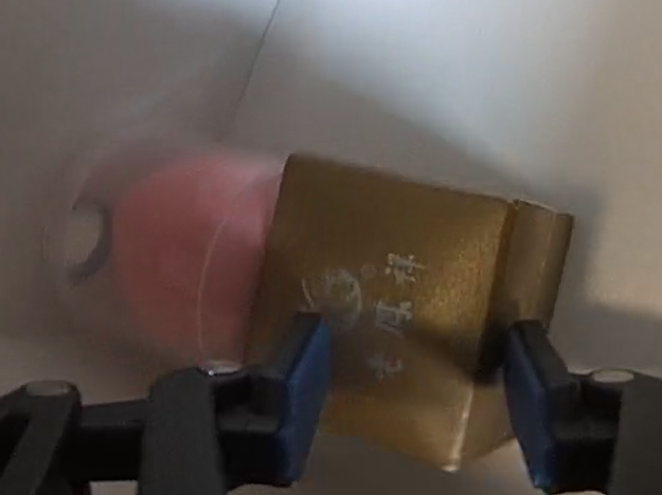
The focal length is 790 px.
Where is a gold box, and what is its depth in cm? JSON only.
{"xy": [417, 275], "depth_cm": 12.9}
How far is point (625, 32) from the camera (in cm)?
17.5
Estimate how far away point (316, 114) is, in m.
0.21
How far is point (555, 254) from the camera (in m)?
0.16
